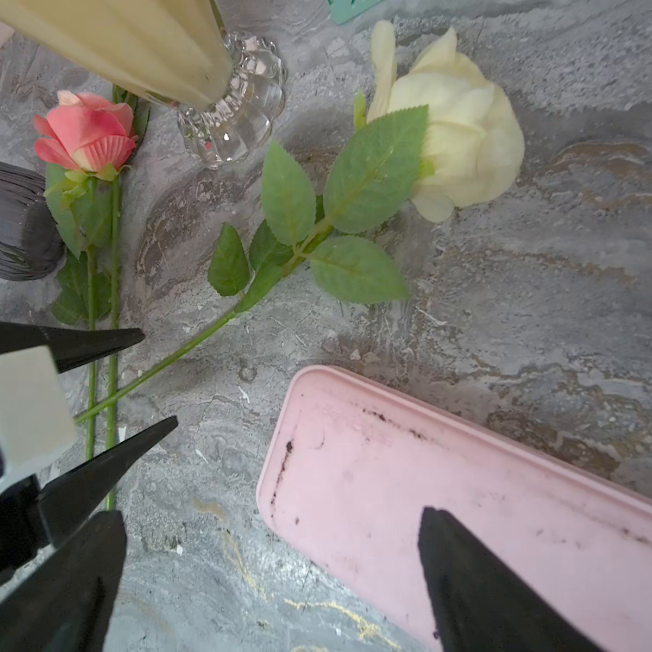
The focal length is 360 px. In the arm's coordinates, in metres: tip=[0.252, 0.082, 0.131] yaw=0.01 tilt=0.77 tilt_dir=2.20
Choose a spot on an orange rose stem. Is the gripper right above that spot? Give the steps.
Orange rose stem: pixel (116, 184)
Where the gripper would land: (374, 458)
Error right in the picture: about -0.227 m
Error up in the picture: about 0.194 m
Picture right, in the arm's axes = (cos(yaw), sin(yaw)) = (cos(0.01), sin(0.01)) = (1.000, 0.010)
Picture up, in the arm's axes = (-sin(yaw), cos(yaw)) = (-0.010, 1.000)
Move = error right * picture right + error up * picture up = -0.227 * (1.000, 0.010) + 0.194 * (-0.010, 1.000) = (-0.229, 0.192) m
Goal = tip + move = (0.252, 0.082) + (-0.229, 0.192) = (0.023, 0.274) m
Distance to move = sqrt((-0.229)^2 + 0.192^2) = 0.299 m
Lined up (within 0.02 m)? 0.299 >= 0.02, so no
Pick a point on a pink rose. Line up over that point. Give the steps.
Pink rose: pixel (87, 130)
Where the gripper would land: (374, 458)
Error right in the picture: about -0.203 m
Error up in the picture: about 0.209 m
Picture right, in the arm's axes = (cos(yaw), sin(yaw)) = (cos(0.01), sin(0.01)) = (1.000, 0.010)
Picture up, in the arm's axes = (-sin(yaw), cos(yaw)) = (-0.010, 1.000)
Move = error right * picture right + error up * picture up = -0.203 * (1.000, 0.010) + 0.209 * (-0.010, 1.000) = (-0.205, 0.207) m
Goal = tip + move = (0.252, 0.082) + (-0.205, 0.207) = (0.047, 0.289) m
Distance to move = sqrt((-0.205)^2 + 0.207^2) = 0.291 m
Already lined up (within 0.02 m)? 0.291 >= 0.02, so no
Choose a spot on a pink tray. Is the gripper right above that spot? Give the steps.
Pink tray: pixel (649, 578)
Where the gripper would land: (374, 458)
Error right in the picture: about 0.095 m
Error up in the picture: about -0.029 m
Picture right, in the arm's axes = (cos(yaw), sin(yaw)) = (cos(0.01), sin(0.01)) = (1.000, 0.010)
Picture up, in the arm's axes = (-sin(yaw), cos(yaw)) = (-0.010, 1.000)
Move = error right * picture right + error up * picture up = 0.095 * (1.000, 0.010) + (-0.029) * (-0.010, 1.000) = (0.095, -0.028) m
Goal = tip + move = (0.252, 0.082) + (0.095, -0.028) = (0.347, 0.054) m
Distance to move = sqrt(0.095^2 + (-0.028)^2) = 0.099 m
Lined up (within 0.02 m)? 0.099 >= 0.02, so no
